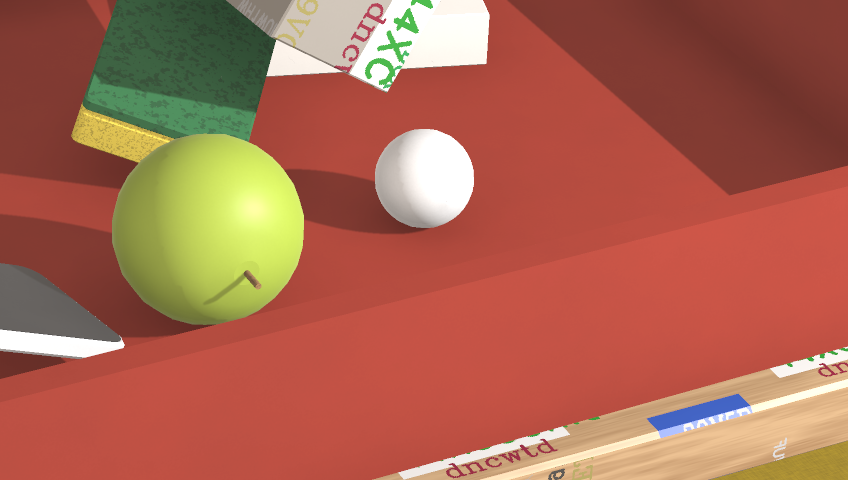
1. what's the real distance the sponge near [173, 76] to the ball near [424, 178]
12cm
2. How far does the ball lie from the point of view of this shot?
130cm
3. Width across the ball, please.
4cm
